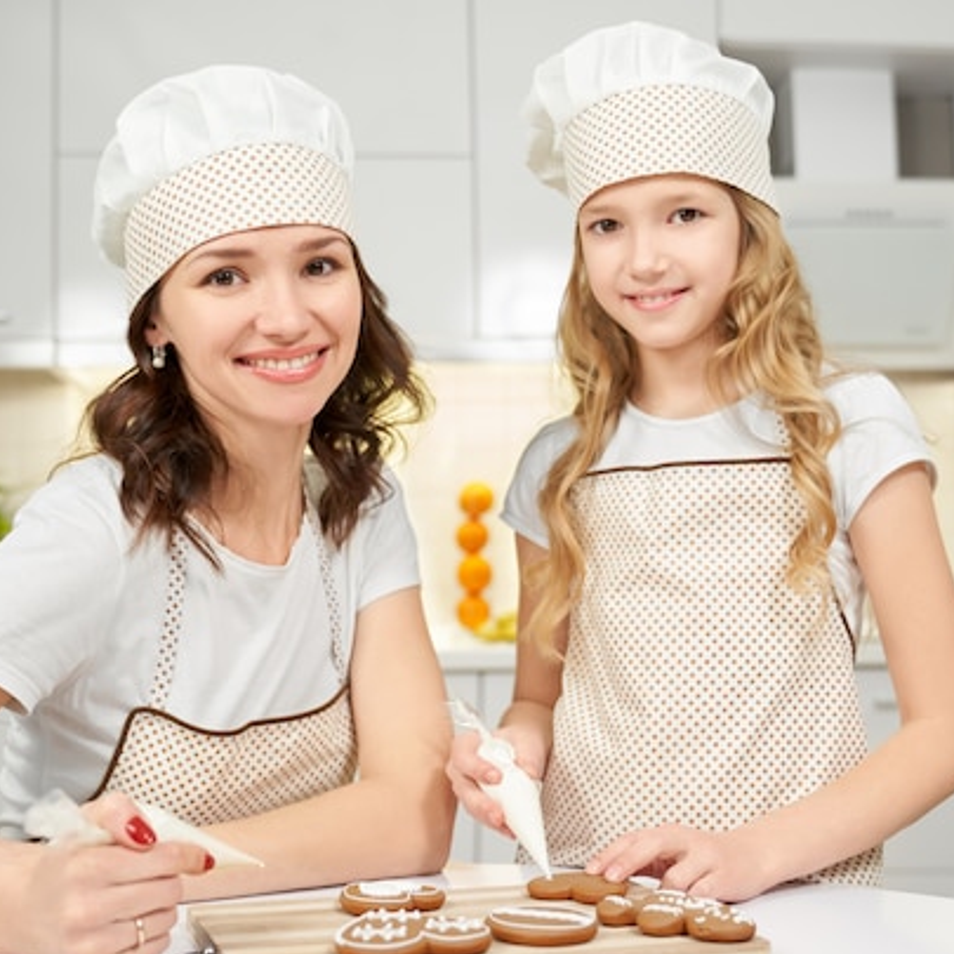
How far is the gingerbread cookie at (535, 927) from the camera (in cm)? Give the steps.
Edge pixels: (487, 925), (598, 925)
Real span ≈ 6.7 cm
Span in the image = 598 − 487 = 111 px
Focal length ≈ 1480 px
Distance from the camera = focal length × real span ÷ span in the image = 1480 × 6.7 ÷ 111 = 89.3 cm
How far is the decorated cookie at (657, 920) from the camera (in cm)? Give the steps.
Edge pixels: (635, 920), (685, 920)
Real span ≈ 3.1 cm
Span in the image = 685 − 635 = 50 px
Distance from the camera = focal length × real span ÷ span in the image = 1480 × 3.1 ÷ 50 = 91.8 cm
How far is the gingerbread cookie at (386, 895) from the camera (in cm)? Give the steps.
Edge pixels: (338, 899), (446, 894)
Real span ≈ 7.1 cm
Span in the image = √((446 − 338)² + (899 − 894)²) = 108 px
Distance from the camera = focal length × real span ÷ span in the image = 1480 × 7.1 ÷ 108 = 97.3 cm
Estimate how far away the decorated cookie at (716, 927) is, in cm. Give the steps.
Edge pixels: (684, 925), (756, 925)
Real span ≈ 4.3 cm
Span in the image = 756 − 684 = 72 px
Distance from the camera = focal length × real span ÷ span in the image = 1480 × 4.3 ÷ 72 = 88.4 cm
